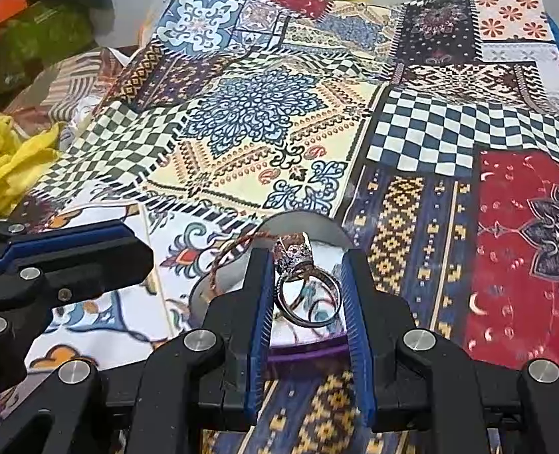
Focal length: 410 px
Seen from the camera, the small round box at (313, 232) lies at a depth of two hundred forty-seven millimetres.
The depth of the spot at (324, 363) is two hundred eight millimetres.
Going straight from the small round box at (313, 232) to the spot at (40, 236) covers one hundred fifty-seven millimetres.
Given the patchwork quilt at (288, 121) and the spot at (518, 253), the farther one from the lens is the patchwork quilt at (288, 121).
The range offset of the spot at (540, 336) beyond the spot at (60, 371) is one hundred eight millimetres.
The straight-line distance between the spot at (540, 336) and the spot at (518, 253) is fifty-seven millimetres.
